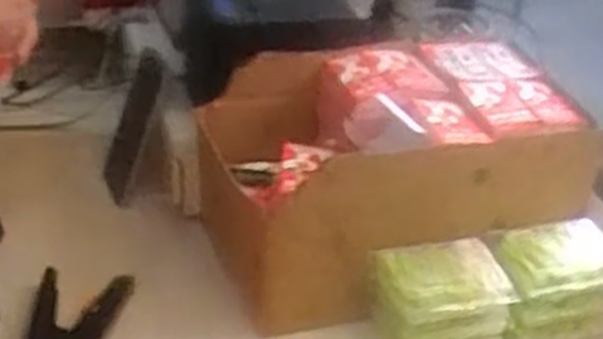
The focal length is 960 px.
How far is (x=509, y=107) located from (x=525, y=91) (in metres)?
0.039

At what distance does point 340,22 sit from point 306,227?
0.729ft

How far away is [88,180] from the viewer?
1.093 metres

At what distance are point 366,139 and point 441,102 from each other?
0.256 ft

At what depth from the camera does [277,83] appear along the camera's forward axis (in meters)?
0.958

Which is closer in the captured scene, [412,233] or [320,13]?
[412,233]

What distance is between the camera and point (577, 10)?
1.065 metres

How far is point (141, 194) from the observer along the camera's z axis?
1040 millimetres

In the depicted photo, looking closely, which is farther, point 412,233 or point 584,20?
point 584,20

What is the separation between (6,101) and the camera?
49.02 inches

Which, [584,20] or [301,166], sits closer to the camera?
[301,166]

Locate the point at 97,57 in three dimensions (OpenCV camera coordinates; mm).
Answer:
(-251, -139, 1213)

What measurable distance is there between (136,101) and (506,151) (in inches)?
16.22

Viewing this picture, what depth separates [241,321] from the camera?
88.0cm

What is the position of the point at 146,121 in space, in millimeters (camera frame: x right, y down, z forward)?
(-160, -50, 1015)

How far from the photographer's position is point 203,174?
0.977 m

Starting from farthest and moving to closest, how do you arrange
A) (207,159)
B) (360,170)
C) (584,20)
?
1. (584,20)
2. (207,159)
3. (360,170)

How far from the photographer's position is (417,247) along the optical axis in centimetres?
83.9

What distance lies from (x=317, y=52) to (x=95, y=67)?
38.2cm

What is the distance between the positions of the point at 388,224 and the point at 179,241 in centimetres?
25.0

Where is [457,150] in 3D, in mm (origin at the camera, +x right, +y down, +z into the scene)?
(133, -16, 810)

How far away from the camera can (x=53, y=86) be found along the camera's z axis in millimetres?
1217

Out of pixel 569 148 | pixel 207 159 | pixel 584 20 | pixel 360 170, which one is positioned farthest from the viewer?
pixel 584 20
